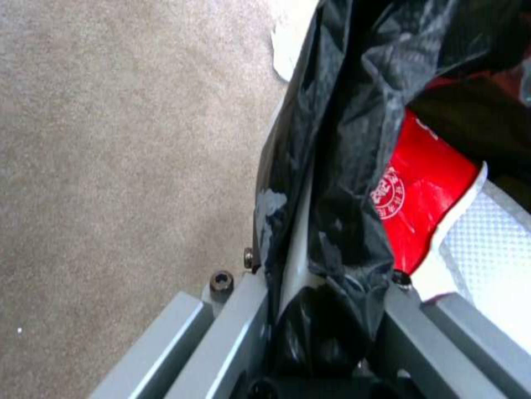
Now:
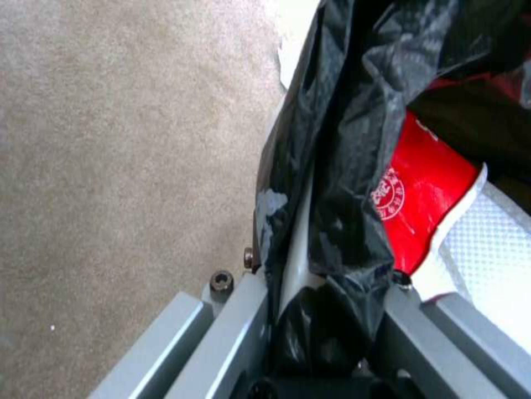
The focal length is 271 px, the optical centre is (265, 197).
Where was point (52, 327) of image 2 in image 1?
[19, 329]
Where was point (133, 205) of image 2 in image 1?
[112, 196]
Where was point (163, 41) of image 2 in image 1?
[147, 20]
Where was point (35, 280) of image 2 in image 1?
out of view
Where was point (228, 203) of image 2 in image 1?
[216, 195]
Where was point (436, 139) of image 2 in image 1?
[436, 138]
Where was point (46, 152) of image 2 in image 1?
[13, 137]
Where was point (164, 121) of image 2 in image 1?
[147, 106]
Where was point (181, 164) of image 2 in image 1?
[165, 153]
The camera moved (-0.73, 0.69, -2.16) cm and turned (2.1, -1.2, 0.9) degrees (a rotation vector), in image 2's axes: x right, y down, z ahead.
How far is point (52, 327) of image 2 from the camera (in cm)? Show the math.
Same point in image 1: (19, 329)
Lens distortion: small, but non-square pixels can throw off triangulation
Depth by eye ≈ 29.3 cm
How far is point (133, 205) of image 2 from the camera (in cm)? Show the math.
Same point in image 1: (112, 196)
Lens distortion: small
Corrected for the turn = (112, 196) rotated by (-2.1, 1.2, -0.9) degrees = (119, 208)
Disparity in x = 119 - 133 = -14 px
Pixels from centre = 119 - 265 = -146 px
Depth = (focal length · move right - pixels from centre · move ahead) / disparity = (271 · (-0.73) - (-146) · (-2.16)) / (-14) = (-197.83 - 315.36) / (-14) = -513.19 / (-14) = 36.7 cm
